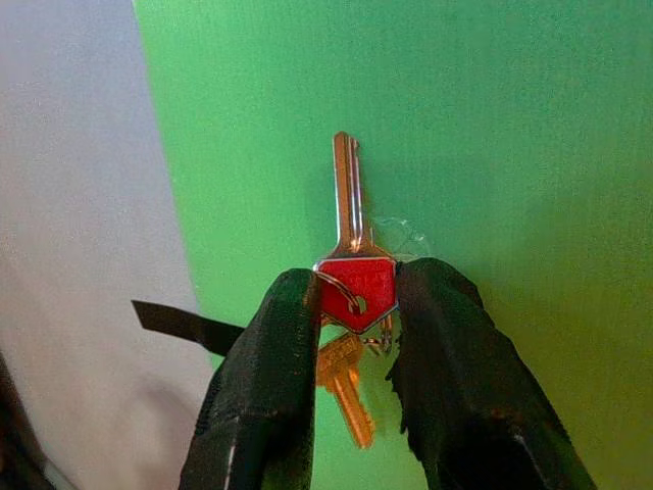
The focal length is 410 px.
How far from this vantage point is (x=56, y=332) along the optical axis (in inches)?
11.77

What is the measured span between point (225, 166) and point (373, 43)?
0.206ft

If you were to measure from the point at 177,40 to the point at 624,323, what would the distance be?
0.464 ft

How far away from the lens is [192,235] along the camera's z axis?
15.8 centimetres

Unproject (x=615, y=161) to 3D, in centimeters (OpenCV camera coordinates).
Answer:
(5.1, -1.4, 7.3)

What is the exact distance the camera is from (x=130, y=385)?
0.242 meters

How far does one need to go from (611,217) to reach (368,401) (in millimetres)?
82

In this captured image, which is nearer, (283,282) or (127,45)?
(283,282)

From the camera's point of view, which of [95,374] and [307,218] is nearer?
[307,218]

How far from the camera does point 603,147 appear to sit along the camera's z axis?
2.89 inches

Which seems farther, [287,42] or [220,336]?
[220,336]

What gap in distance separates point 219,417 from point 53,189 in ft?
0.729

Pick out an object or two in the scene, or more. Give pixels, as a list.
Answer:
- clear hook (403, 239)

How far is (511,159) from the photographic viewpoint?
0.273ft

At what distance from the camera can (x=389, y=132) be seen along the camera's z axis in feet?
0.321

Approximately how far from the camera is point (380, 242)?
11.1cm

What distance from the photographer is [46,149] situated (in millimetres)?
220

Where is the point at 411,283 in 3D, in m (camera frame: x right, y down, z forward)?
(0.020, 0.010, 0.096)
